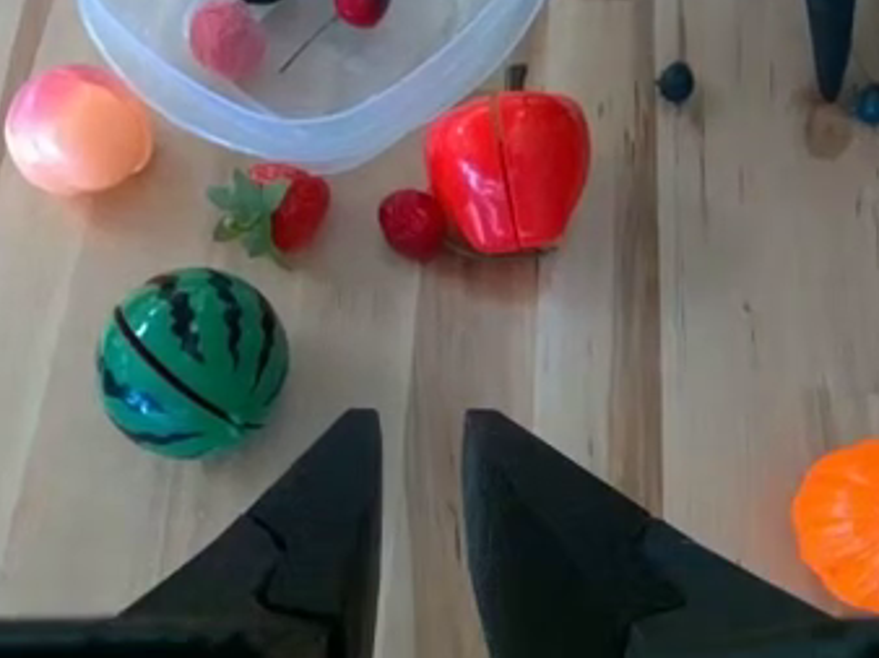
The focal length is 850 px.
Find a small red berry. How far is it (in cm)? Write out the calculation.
Location: (409, 217)
Edge pixels: (413, 191), (413, 258)
Size in the image = 258 − 191 = 67 px
True size ≈ 2.5 cm
Depth = focal length × true size / size in the image = 850 × 2.5 / 67 = 31.7 cm
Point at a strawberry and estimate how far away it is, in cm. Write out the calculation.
Location: (276, 198)
Edge pixels: (224, 213), (326, 213)
Size in the image = 326 − 224 = 102 px
True size ≈ 3.7 cm
Depth = focal length × true size / size in the image = 850 × 3.7 / 102 = 30.8 cm
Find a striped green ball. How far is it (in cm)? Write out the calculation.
Location: (193, 349)
Edge pixels: (148, 449), (234, 277)
Size in the image = √((234 − 148)² + (449 − 277)²) = 192 px
True size ≈ 6.0 cm
Depth = focal length × true size / size in the image = 850 × 6.0 / 192 = 26.6 cm
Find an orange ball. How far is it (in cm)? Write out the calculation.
Location: (79, 120)
Edge pixels: (6, 130), (149, 130)
Size in the image = 149 − 6 = 143 px
True size ≈ 5.2 cm
Depth = focal length × true size / size in the image = 850 × 5.2 / 143 = 30.9 cm
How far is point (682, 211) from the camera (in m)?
0.317
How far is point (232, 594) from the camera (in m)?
0.061
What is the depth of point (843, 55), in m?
0.310
